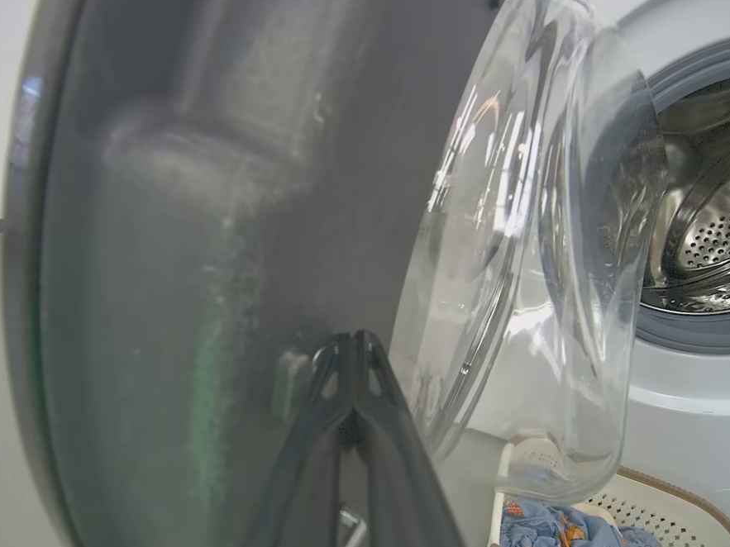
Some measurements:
camera proximity the surface at x=706, y=7 vs the surface at x=600, y=540 ... The surface at x=706, y=7
the surface at x=631, y=40 depth (from camera) ... 0.357 m
depth reading for the surface at x=640, y=401 ... 0.493 m
distance the surface at x=600, y=540 to the surface at x=706, y=7 ... 0.521 m
distance camera to the surface at x=725, y=275 ... 0.635 m
nearer item, the surface at x=693, y=75 vs the surface at x=707, y=388 ... The surface at x=693, y=75
